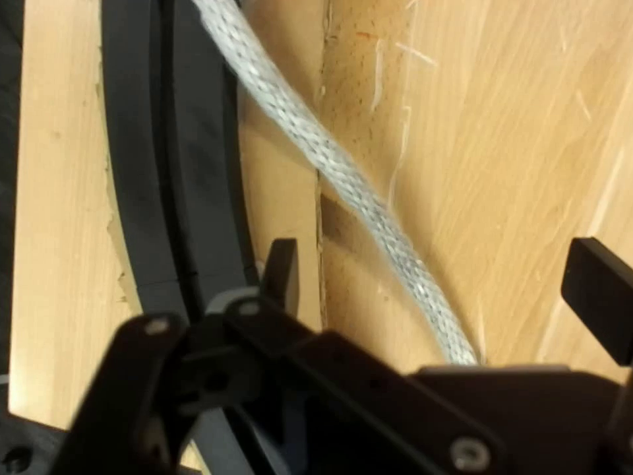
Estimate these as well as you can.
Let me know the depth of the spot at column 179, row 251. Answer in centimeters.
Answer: 26.5 centimeters
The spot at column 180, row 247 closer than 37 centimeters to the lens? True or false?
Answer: True
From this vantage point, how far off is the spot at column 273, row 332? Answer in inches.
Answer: 4.1 inches
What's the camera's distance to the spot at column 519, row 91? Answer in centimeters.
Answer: 27.8 centimeters
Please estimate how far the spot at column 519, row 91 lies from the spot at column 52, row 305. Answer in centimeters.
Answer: 36.3 centimeters
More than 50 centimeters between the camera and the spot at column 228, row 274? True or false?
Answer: False
